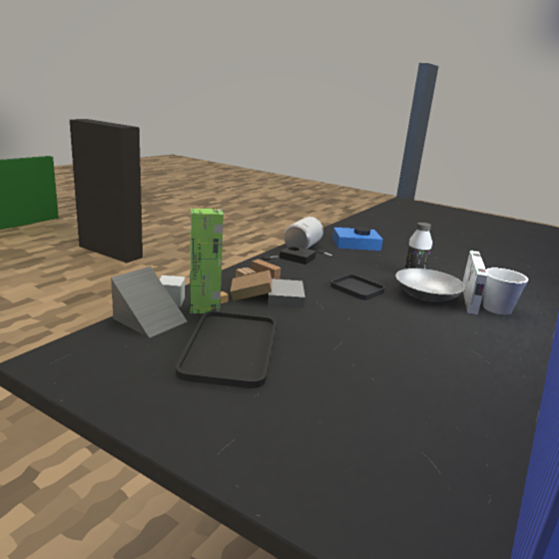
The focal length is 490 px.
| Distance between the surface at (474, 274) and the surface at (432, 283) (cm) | 12.3 |
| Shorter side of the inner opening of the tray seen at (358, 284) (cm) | 7.9 |
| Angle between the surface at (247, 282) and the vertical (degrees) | 73 |
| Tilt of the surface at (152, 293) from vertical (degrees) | 51 |
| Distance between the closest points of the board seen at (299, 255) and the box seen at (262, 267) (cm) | 10.8 |
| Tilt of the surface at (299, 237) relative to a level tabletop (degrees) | 90 |
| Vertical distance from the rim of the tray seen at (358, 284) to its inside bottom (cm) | 1.0 |
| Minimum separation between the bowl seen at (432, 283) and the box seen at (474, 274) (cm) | 0.8 |
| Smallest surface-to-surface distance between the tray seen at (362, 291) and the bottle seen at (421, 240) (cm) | 11.4 |
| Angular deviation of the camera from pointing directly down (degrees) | 68 |
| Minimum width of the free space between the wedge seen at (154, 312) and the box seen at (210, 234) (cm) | 2.5 |
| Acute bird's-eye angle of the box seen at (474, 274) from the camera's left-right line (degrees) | 75 |
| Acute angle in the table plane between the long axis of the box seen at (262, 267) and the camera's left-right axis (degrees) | 41 |
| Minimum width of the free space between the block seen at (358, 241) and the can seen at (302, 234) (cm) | 4.4 |
